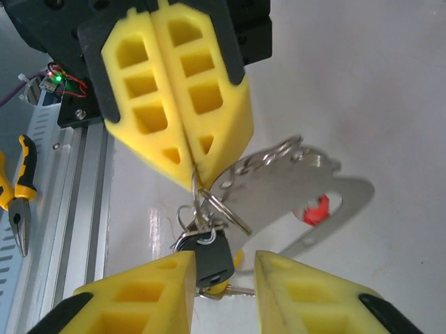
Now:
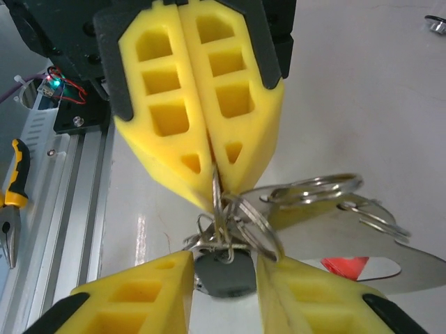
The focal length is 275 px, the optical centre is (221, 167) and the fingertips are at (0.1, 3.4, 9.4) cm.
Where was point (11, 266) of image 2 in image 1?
[23, 254]
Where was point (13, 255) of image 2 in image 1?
[25, 244]
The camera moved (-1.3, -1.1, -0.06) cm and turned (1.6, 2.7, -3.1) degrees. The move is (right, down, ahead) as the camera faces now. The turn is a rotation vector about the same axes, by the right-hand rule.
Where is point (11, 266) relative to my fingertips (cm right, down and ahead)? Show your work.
Match in image 1: (23, 254)
Lens distortion: small
Corrected for the turn = (23, 254) rotated by (-1.6, -2.7, 3.1) degrees = (-4, 254)
Disparity in x = -4 - 11 = -15 px
Pixels from centre = -4 - 221 = -225 px
Depth = (focal length * move right - pixels from centre * move ahead) / disparity = (275 * (-1.3) - (-225) * (-0.06)) / (-15) = (-357.5 - 13.5) / (-15) = -371 / (-15) = 24.7 cm
Right of the camera: about -19.1 cm
Down from the camera: about 9.1 cm
Offset = (right, down, depth) - fingertips = (-19.1, 9.1, 24.7) - (0.1, 3.4, 9.4) = (-19.2, 5.7, 15.3) cm
If I closed now, would that point be between the fingertips? no
